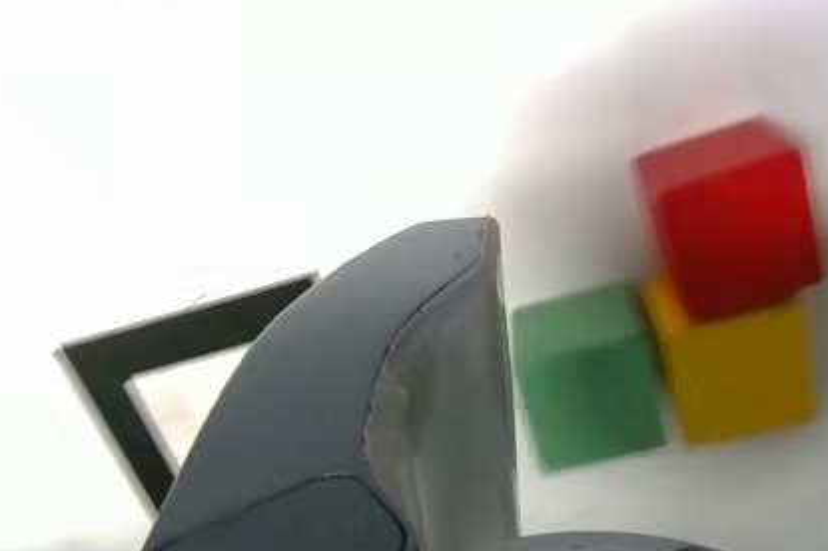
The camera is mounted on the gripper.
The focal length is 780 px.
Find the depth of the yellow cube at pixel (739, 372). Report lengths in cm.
Somewhere near 22.5 cm.
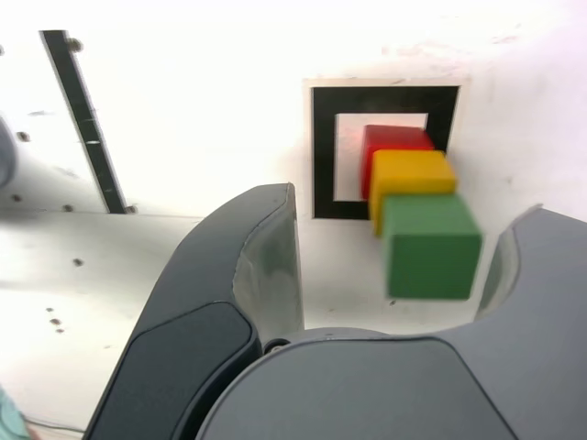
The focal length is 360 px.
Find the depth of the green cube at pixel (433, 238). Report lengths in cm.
Somewhere near 15.7 cm.
